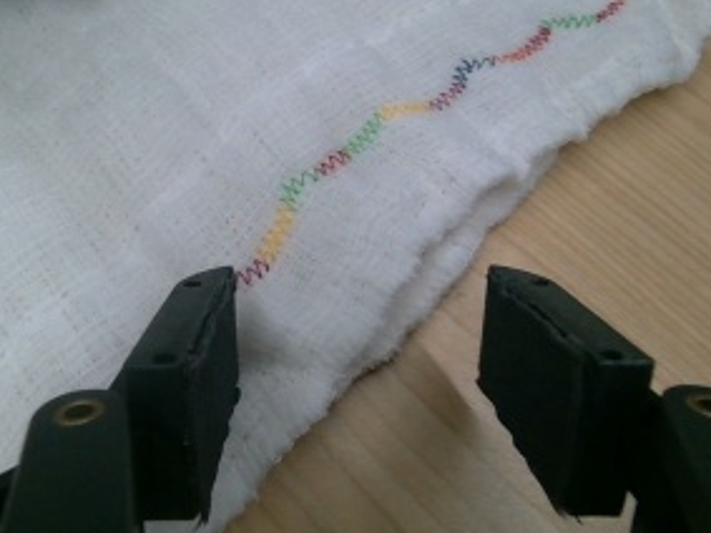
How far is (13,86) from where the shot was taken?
0.362 feet

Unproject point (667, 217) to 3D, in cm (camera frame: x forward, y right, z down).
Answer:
(14.8, 8.0, -1.3)

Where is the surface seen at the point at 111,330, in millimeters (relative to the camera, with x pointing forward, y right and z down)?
(87, -40, 11)

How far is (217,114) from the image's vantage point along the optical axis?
0.375ft

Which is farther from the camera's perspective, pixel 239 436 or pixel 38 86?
pixel 38 86

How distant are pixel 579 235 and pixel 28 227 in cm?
12.3

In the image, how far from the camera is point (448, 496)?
107mm

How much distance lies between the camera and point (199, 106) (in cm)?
11.5

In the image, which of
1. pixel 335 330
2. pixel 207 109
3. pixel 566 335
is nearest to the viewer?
pixel 566 335

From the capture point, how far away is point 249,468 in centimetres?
9.0

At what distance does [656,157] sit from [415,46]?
7.4cm

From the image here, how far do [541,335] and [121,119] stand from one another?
3.53 inches

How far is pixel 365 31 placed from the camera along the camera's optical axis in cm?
14.6

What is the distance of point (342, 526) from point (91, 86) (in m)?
0.10

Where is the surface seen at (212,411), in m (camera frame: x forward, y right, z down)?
(0.072, -0.019, 0.019)

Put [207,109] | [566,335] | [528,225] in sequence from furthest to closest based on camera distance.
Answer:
[528,225] → [207,109] → [566,335]

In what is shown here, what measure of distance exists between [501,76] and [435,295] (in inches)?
2.73

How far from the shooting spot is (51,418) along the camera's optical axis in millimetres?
59

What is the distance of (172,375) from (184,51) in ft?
0.30

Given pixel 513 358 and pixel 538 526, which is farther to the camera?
pixel 538 526

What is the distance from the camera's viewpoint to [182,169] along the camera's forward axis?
10.5cm

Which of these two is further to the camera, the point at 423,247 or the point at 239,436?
the point at 423,247

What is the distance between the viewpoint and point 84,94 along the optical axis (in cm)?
11.2
